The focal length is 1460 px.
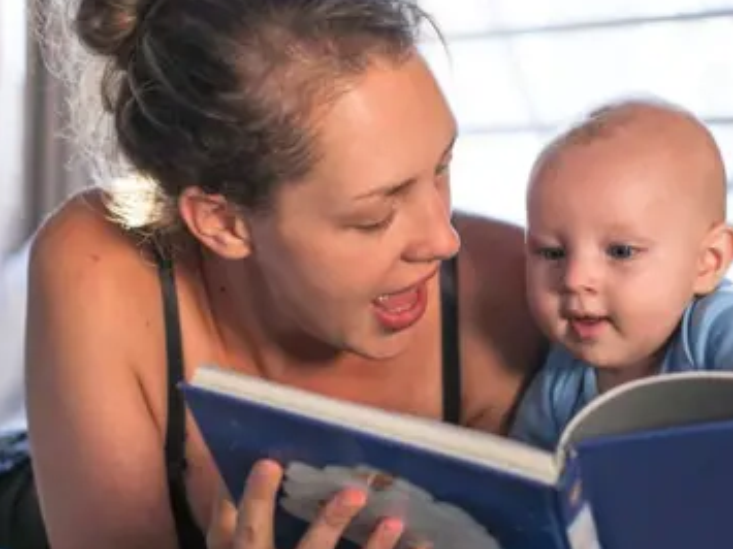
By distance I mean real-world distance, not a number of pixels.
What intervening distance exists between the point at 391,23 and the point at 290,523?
14.5 inches

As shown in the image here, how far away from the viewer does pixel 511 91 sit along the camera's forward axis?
7.75ft

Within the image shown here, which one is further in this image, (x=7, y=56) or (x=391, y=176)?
(x=7, y=56)

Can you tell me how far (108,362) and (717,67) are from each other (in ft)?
4.32

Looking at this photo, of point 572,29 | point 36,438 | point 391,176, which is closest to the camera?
point 391,176

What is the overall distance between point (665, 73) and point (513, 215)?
1.10 ft

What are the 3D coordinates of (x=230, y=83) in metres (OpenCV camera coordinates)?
(-0.09, -0.13, 1.01)

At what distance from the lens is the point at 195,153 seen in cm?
105

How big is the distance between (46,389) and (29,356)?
39 millimetres

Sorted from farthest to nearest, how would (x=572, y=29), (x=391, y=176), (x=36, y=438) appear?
(x=572, y=29), (x=36, y=438), (x=391, y=176)

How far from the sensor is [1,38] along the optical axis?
2419mm

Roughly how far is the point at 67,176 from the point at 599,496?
192cm

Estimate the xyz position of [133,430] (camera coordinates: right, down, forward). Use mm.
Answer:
(-178, 120, 1135)

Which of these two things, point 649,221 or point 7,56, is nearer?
point 649,221

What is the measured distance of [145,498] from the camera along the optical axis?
1.13 meters

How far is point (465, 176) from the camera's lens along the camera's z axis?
7.92ft

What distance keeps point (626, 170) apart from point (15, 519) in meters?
0.72

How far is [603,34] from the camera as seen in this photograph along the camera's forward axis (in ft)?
7.50

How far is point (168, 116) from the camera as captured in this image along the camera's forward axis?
3.46ft

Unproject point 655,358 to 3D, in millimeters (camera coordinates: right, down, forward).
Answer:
(217, 63, 1082)

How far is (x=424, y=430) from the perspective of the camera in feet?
2.36

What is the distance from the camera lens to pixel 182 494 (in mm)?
1173
